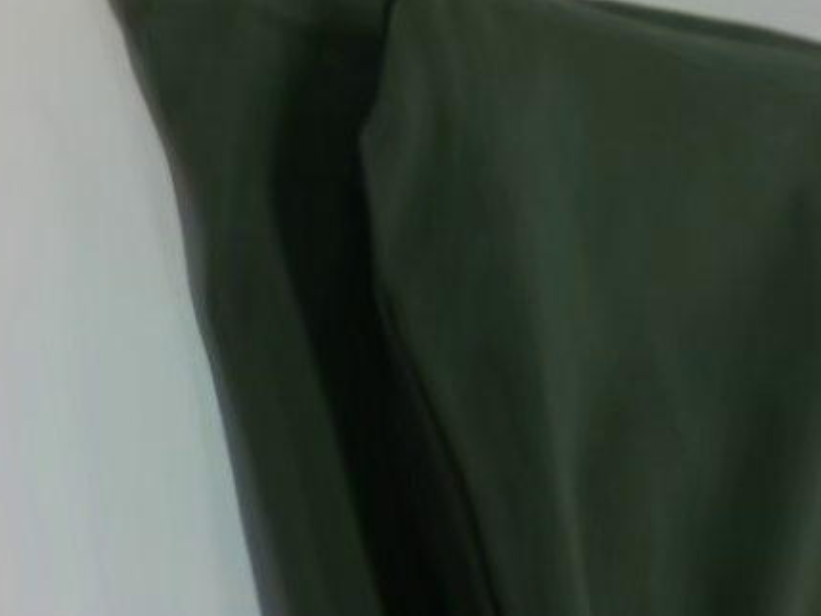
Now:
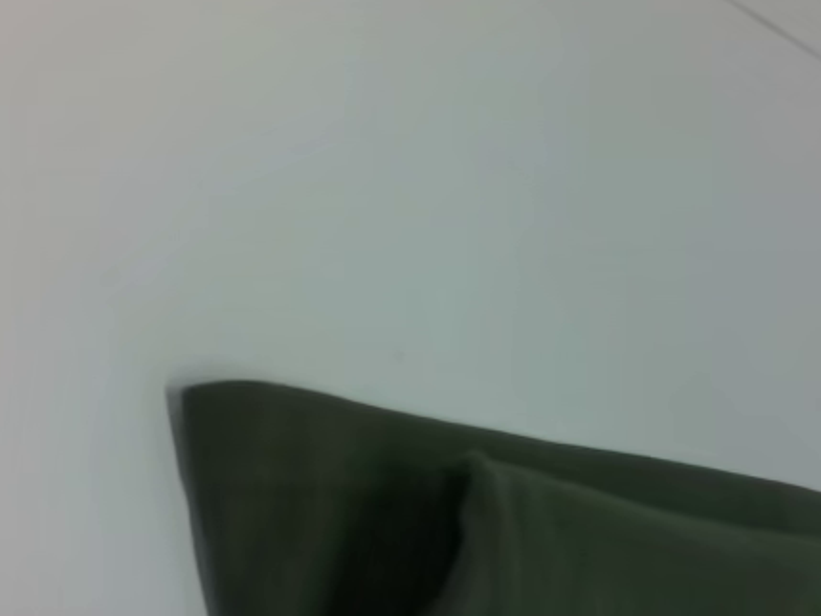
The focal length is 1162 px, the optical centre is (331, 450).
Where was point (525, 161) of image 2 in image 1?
out of view
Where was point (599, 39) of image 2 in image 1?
out of view
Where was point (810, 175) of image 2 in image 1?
out of view
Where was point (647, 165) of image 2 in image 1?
out of view
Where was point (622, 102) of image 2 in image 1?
out of view
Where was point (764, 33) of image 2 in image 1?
out of view
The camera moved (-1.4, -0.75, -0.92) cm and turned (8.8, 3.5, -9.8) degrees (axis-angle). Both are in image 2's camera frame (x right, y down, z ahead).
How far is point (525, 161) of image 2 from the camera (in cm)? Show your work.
Same point in image 1: out of view, so can't triangulate
Depth ~ 30.7 cm
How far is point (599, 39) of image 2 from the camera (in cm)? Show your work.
Same point in image 1: out of view, so can't triangulate
Depth ~ 35.3 cm
